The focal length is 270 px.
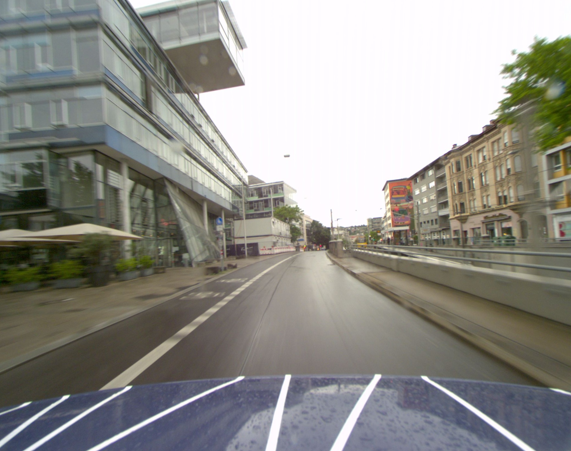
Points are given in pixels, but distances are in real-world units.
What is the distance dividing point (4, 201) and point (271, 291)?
18018 millimetres

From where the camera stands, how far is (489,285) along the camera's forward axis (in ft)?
16.6

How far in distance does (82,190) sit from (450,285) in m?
21.9

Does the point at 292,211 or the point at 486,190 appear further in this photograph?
the point at 292,211

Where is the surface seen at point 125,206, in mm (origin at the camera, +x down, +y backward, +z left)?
(-1222, -17995, 10685)

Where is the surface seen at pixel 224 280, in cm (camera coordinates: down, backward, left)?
(260, -1244, 288)

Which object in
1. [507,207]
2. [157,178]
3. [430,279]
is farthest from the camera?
[507,207]

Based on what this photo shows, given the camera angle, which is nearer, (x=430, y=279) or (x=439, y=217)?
(x=430, y=279)

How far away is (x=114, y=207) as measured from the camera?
2119 centimetres

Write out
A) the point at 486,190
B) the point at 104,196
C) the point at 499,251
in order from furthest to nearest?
the point at 486,190
the point at 104,196
the point at 499,251

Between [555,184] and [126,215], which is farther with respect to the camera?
[555,184]

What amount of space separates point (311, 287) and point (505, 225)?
41977 millimetres

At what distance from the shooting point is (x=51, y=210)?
1619 cm

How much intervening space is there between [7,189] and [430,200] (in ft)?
213

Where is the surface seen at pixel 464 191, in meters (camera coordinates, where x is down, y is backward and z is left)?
(-5.71, -45.90, -30.77)

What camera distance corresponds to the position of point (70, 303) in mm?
8752

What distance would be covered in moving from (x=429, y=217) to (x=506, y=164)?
2564cm

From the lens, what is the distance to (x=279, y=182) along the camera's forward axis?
72313 millimetres

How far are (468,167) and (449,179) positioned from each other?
576cm

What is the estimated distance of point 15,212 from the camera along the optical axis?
16.0 m

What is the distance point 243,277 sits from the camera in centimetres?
1323

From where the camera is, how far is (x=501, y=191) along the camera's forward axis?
3806 centimetres

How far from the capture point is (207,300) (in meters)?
7.81
